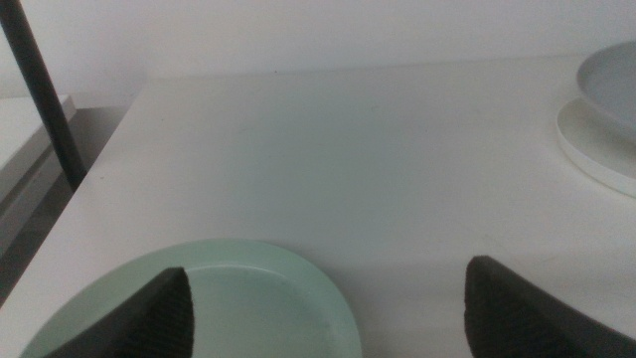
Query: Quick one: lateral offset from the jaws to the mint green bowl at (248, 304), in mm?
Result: Left by 48 millimeters.
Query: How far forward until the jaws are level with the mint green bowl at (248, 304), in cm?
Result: About 14.1 centimeters.
